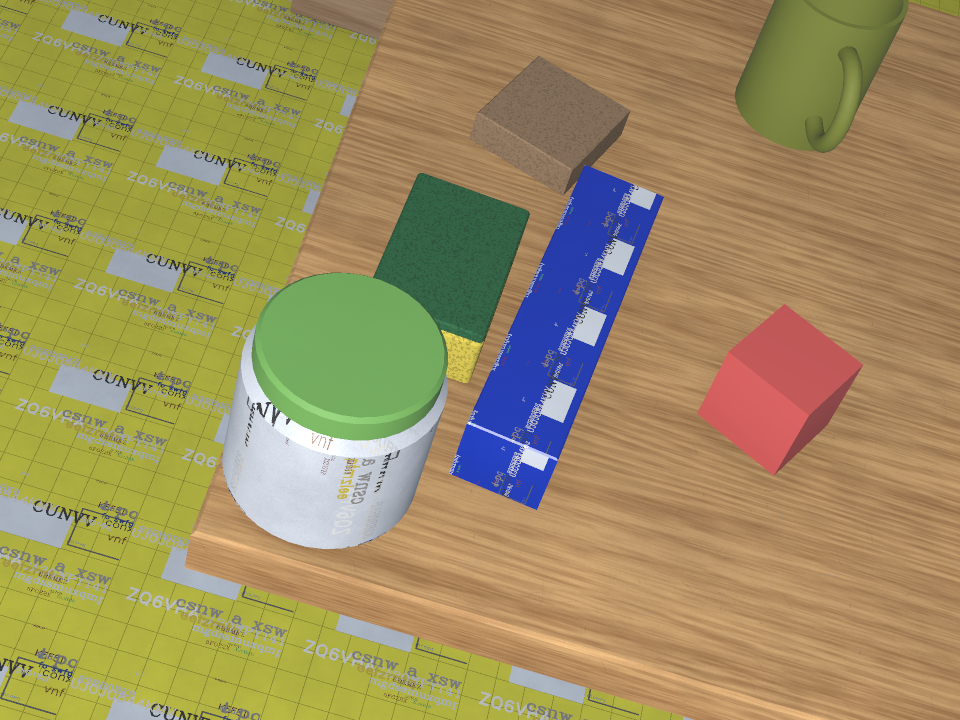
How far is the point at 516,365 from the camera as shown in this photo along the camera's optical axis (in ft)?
2.813

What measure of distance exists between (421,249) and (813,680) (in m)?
0.272

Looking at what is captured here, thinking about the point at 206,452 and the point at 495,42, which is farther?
the point at 206,452

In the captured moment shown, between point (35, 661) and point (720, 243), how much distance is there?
1013mm

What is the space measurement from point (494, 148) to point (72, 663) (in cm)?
96.4

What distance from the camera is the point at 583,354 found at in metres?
0.871

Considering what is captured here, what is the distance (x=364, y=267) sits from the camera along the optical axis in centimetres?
93.0

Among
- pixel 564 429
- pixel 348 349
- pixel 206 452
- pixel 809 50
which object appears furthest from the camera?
pixel 206 452

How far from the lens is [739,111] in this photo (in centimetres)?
107.1

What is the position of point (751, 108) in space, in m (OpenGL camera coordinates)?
(0.155, 0.144, -1.060)

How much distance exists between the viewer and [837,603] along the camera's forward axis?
863 mm

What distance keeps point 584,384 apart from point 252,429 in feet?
0.548

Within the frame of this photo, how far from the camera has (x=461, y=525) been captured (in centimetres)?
84.3

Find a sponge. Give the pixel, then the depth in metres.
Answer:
(454, 261), 0.894 metres

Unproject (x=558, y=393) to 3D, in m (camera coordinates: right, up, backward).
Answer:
(0.036, -0.015, -0.852)

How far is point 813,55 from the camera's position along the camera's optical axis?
1012 mm

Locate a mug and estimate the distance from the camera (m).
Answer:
[815,68], 1.017 m

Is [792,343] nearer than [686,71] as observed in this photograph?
Yes

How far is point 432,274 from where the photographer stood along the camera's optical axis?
2.905 feet
